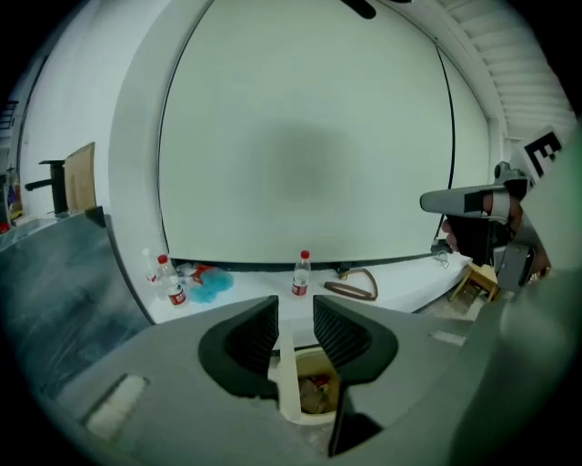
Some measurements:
d_depth(the spot at (404, 294), the spot at (230, 216)):
8 cm.
straight-line distance the spot at (230, 216) to the spot at (365, 218):
58 cm.
nearer to lens (the spot at (365, 218) / the spot at (219, 173)):
The spot at (219, 173).
the spot at (224, 239) camera depth:
52 cm.
the spot at (273, 242) depth from viewpoint:
56 cm.
the spot at (203, 177) range from camera:
43 cm.
